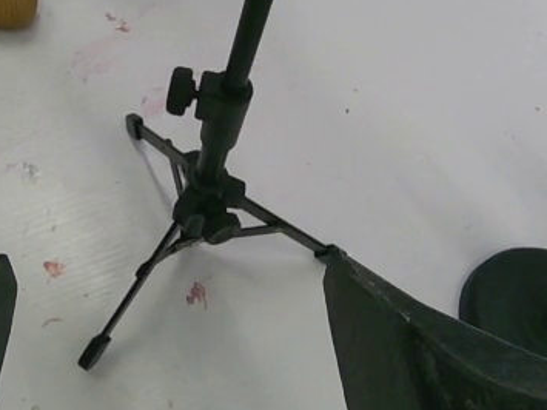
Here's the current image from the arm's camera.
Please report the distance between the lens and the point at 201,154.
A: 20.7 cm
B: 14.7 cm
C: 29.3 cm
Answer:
C
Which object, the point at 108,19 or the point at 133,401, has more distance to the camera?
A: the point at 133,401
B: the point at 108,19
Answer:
B
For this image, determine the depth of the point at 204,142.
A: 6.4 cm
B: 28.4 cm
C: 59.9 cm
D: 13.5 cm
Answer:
B
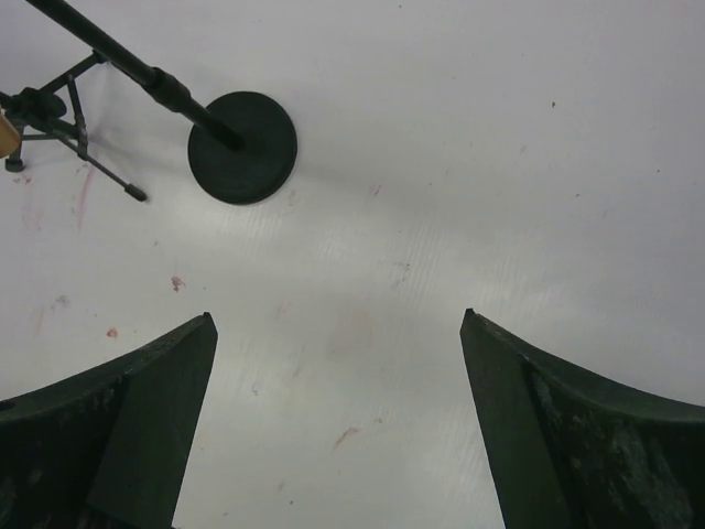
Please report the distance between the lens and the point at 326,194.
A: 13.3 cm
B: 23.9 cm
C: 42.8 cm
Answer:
C
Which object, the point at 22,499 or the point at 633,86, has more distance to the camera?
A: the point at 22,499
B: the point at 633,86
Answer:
B
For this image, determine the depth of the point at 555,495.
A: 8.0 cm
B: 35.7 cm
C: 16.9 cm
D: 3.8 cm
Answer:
A
